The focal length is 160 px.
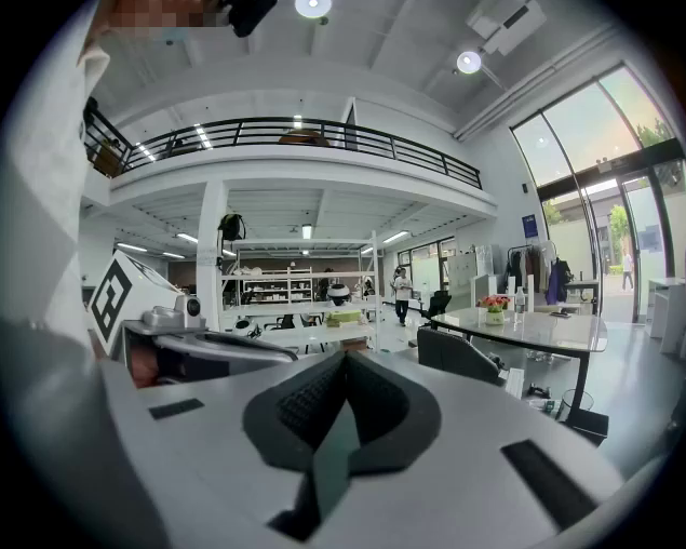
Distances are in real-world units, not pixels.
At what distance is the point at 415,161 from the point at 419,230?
2858 millimetres

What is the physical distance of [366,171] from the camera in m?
2.117

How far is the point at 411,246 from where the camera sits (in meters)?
5.498

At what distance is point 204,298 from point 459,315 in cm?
265.1

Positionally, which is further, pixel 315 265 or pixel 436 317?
pixel 315 265

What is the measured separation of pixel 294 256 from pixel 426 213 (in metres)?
4.186

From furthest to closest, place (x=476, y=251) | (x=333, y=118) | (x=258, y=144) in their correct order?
1. (x=476, y=251)
2. (x=333, y=118)
3. (x=258, y=144)

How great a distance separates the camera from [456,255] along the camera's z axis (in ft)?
12.583

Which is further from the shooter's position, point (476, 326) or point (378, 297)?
point (378, 297)

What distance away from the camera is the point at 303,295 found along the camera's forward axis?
18.416 ft

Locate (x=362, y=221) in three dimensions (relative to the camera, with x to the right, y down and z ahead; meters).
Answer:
(0.516, -1.423, 4.179)

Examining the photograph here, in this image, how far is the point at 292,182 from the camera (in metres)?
1.964

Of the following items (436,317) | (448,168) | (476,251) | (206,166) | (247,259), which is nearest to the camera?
(436,317)

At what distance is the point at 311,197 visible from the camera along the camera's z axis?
2.830m

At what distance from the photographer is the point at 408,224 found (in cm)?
449.8

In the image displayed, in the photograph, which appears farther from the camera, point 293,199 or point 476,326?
point 293,199

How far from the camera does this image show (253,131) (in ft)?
6.337

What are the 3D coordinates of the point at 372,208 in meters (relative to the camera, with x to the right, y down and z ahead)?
(0.656, -1.499, 3.475)

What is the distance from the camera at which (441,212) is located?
3.678 metres

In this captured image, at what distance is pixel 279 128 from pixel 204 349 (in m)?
3.216

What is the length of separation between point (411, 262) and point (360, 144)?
4.380 m

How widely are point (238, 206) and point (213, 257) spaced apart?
180.4 centimetres

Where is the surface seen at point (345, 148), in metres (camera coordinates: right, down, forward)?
(0.031, -2.120, 2.328)
